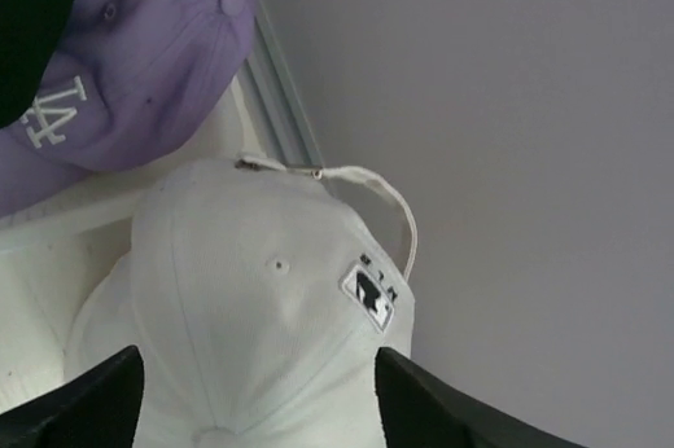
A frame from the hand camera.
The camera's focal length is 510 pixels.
### Someone who gets it right says the lavender hat near (145, 60) is on which side of the gripper in the camera view, left or right?
left

### Measuring the gap starting at the gripper and ending at the lavender hat near (145, 60), which direction would the ruler point, from the camera's view, right or left?
left

